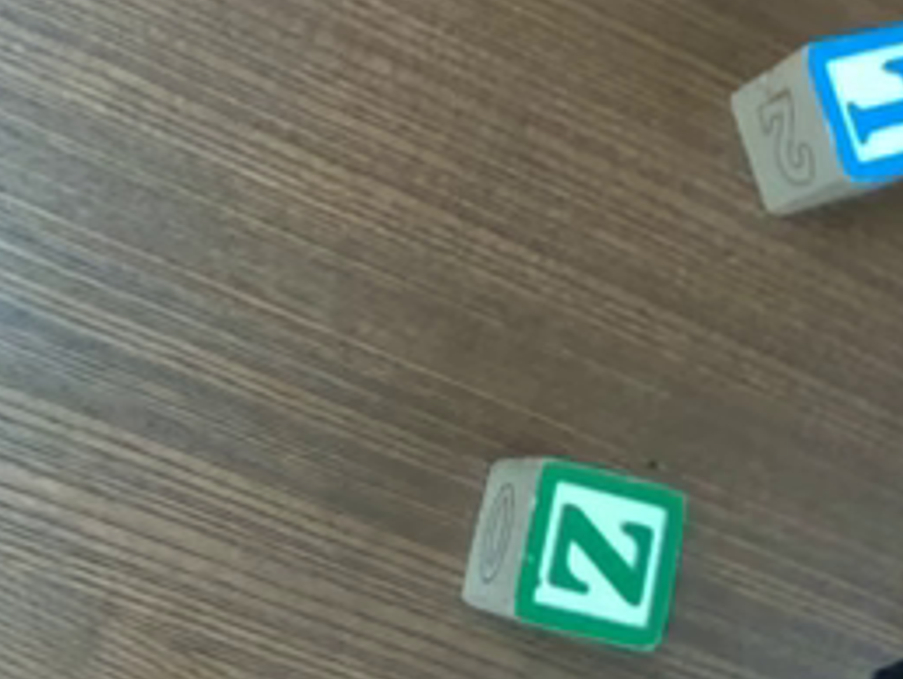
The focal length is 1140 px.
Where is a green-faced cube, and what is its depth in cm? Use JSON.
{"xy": [575, 544], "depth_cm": 20.8}
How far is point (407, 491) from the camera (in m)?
0.237
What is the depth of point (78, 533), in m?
0.223
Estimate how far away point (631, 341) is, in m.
0.252
